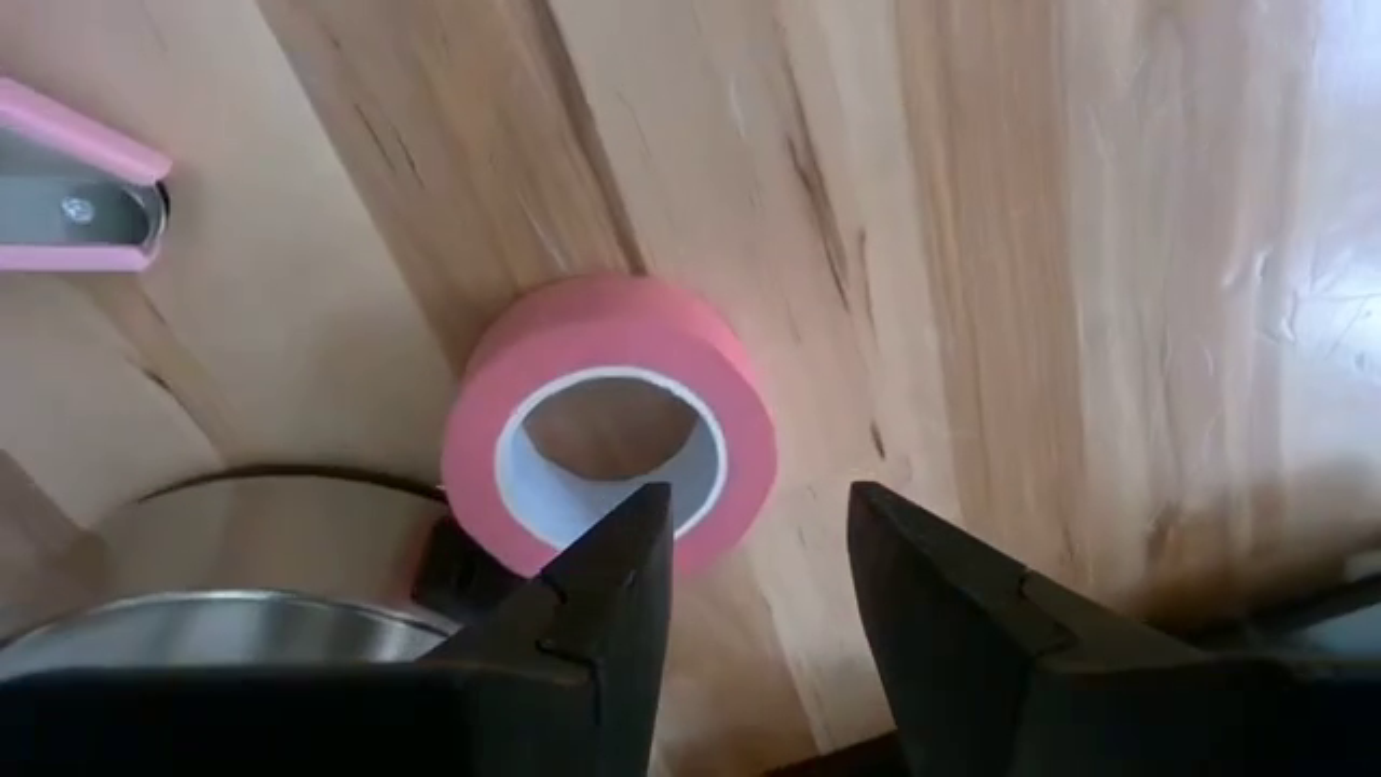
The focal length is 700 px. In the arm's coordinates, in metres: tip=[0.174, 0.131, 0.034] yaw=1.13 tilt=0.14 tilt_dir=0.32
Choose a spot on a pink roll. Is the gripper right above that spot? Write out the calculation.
Pink roll: pixel (596, 326)
Spot straight below the gripper: (747, 422)
Error right in the picture ~ -0.027 m
Error up in the picture ~ 0.020 m
Picture right, in the arm's axes = (cos(yaw), sin(yaw)) = (cos(1.13), sin(1.13)) = (0.427, 0.904)
Picture up, in the arm's axes = (-sin(yaw), cos(yaw)) = (-0.904, 0.427)
Move = error right * picture right + error up * picture up = -0.027 * (0.427, 0.904) + 0.020 * (-0.904, 0.427) = (-0.030, -0.016) m
Target = tip + move = (0.174, 0.131) + (-0.030, -0.016) = (0.144, 0.115) m
Distance to move = sqrt((-0.030)**2 + (-0.016)**2) = 0.034 m
Lined up (within 0.02 m)? 0.034 >= 0.02, so no
